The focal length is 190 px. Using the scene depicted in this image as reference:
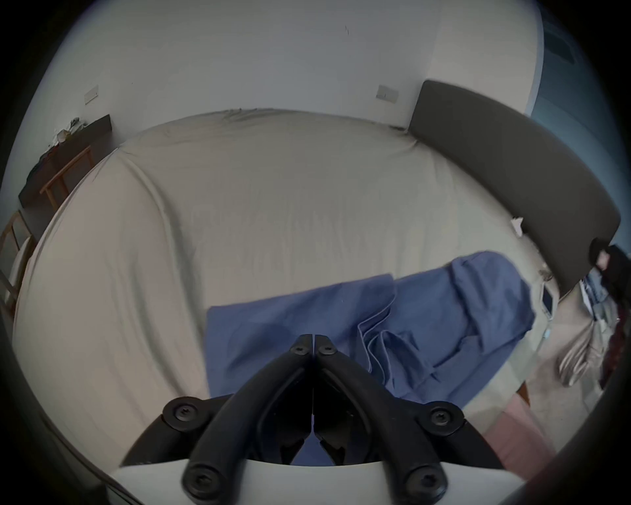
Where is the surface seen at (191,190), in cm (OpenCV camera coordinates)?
(-24.8, -12.5, 30.6)

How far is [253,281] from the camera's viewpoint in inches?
8.23

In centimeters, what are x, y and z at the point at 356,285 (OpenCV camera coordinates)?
(4.9, 3.9, 22.4)

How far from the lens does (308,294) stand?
20.6 centimetres

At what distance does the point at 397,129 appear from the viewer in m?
1.187

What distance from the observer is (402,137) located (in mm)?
981

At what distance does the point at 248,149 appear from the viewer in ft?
1.509

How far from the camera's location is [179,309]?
16.8cm

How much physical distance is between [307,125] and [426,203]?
64.2 cm

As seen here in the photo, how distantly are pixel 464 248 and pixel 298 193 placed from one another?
37.5 centimetres

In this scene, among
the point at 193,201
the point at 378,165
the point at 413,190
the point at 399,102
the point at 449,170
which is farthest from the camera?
the point at 399,102

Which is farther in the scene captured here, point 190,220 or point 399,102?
point 399,102

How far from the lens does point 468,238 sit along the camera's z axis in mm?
358

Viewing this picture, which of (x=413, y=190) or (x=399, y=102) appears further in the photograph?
(x=399, y=102)

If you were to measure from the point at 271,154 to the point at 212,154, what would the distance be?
173mm

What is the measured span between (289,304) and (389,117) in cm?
155.2

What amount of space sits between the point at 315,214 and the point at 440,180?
0.584 m

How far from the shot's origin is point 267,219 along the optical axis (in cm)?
28.1

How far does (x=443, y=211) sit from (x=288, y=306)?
45.4cm

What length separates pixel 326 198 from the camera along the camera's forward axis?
34.3 cm

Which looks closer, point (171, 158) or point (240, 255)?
point (240, 255)

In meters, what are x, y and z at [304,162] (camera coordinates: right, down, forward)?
(-0.030, -0.231, 0.439)

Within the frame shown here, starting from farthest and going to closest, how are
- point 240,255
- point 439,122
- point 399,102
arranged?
point 399,102
point 439,122
point 240,255
